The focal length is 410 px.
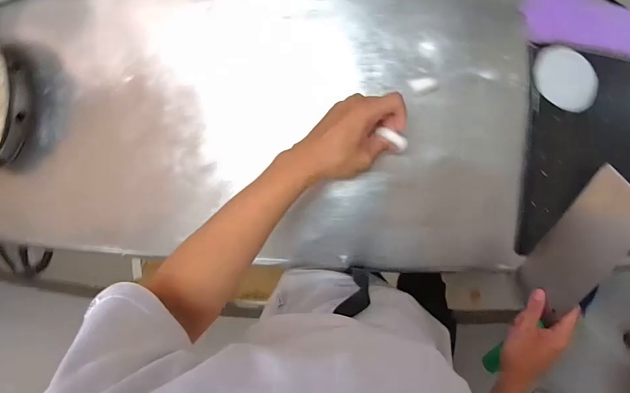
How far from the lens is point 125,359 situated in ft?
0.73

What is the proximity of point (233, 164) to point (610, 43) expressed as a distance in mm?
608

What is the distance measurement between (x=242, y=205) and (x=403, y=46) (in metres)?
0.32

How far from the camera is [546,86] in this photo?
0.49 meters

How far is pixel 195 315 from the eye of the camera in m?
0.39

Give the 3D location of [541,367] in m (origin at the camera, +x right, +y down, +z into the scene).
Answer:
(0.291, 0.216, 0.431)

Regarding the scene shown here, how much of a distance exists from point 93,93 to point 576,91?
74.6cm

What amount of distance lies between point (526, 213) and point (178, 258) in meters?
0.47

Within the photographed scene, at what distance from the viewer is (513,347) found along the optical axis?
16.80 inches

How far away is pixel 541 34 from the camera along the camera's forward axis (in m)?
0.49

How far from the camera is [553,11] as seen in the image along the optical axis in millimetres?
481

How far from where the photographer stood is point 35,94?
60.4cm

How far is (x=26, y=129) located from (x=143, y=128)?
0.27 meters

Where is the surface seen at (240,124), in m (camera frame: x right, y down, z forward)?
(-0.107, -0.104, 0.579)

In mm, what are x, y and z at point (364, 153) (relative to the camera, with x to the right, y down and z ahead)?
(55, -48, 452)

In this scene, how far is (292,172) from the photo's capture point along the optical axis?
1.418 feet

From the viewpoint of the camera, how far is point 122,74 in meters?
0.58

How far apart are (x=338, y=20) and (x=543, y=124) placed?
0.32m
